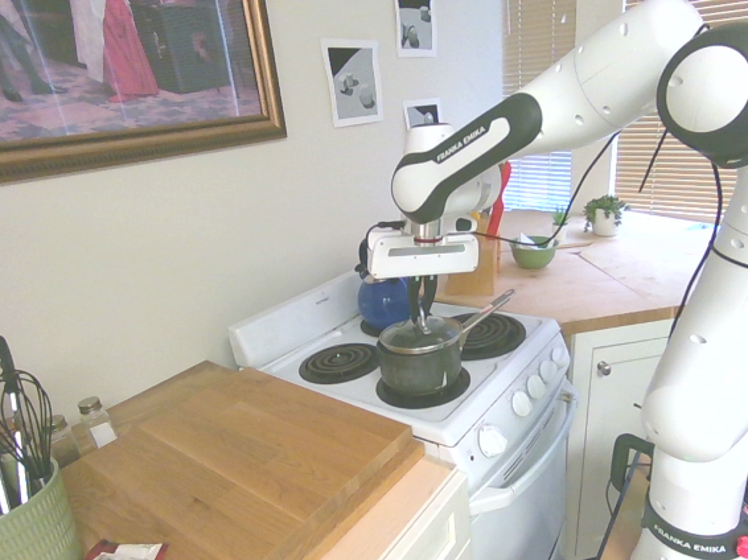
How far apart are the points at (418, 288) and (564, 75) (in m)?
0.447
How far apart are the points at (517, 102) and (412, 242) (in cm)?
33.5
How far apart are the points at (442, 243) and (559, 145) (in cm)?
31.7
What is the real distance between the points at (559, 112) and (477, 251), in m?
0.359
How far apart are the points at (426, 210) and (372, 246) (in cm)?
18.7
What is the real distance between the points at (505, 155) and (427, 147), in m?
0.210
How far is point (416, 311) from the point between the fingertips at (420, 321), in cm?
3.2
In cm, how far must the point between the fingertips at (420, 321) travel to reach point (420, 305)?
3.9
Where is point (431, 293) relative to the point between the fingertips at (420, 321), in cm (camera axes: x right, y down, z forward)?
1.9, -5.1, -3.0
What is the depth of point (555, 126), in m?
0.620
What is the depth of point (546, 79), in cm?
61.9
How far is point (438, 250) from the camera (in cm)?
93.0
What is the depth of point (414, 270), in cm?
92.8
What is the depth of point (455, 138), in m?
0.683
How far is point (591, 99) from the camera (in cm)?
59.4
